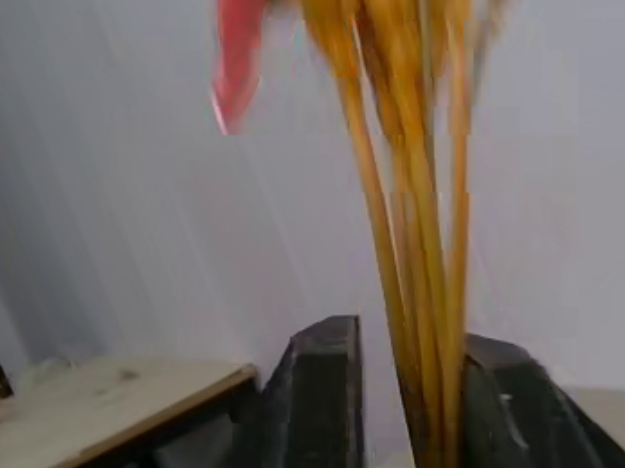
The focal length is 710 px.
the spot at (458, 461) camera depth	8.3 centimeters
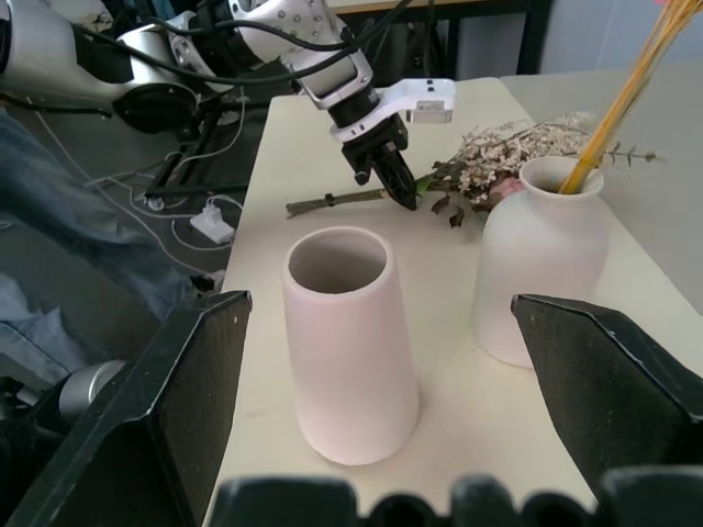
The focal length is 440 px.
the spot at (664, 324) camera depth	33.6 centimeters
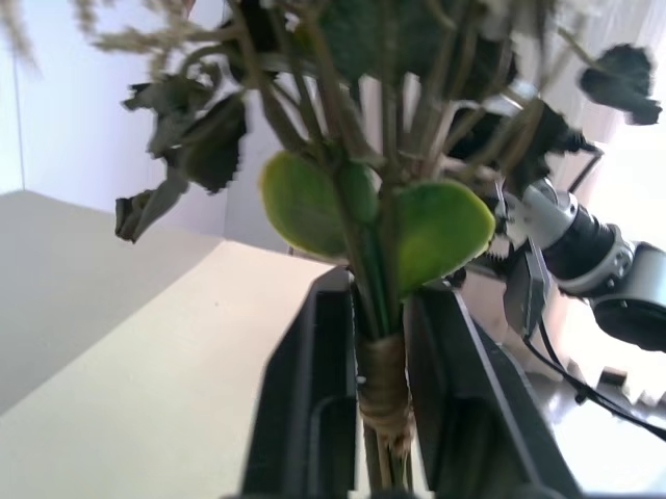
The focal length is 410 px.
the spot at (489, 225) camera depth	7.6 centimeters
